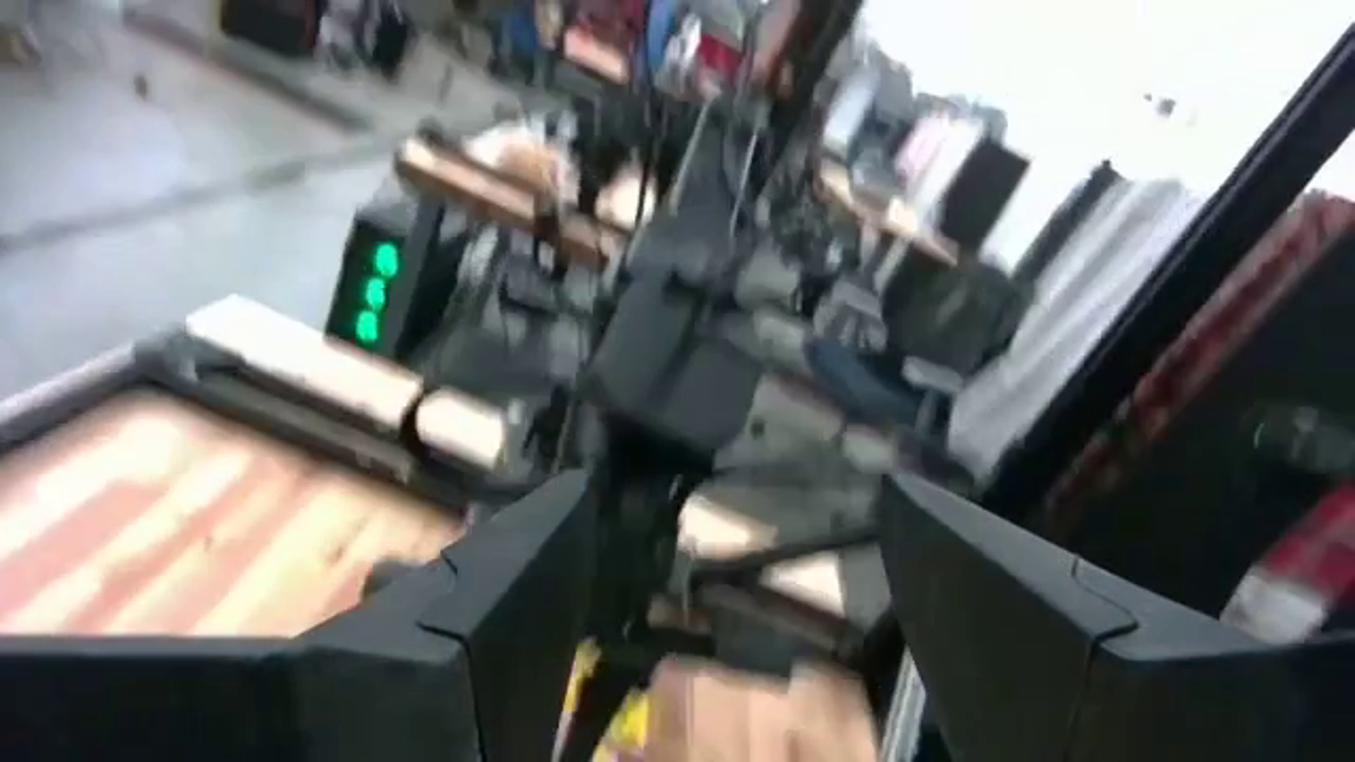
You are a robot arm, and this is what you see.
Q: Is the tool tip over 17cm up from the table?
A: Yes
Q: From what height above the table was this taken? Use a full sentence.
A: The lens's height over the table is 44.4cm.
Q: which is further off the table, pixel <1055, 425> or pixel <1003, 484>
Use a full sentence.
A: Of pixel <1055, 425> and pixel <1003, 484>, pixel <1055, 425> is higher.
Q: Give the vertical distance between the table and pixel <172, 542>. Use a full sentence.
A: Measured up from the table, pixel <172, 542> is at 0.0cm.
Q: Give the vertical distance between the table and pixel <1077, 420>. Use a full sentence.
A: Measured up from the table, pixel <1077, 420> is at 32.2cm.
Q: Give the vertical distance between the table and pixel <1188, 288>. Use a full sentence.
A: Pixel <1188, 288> is 45.0cm above the table.
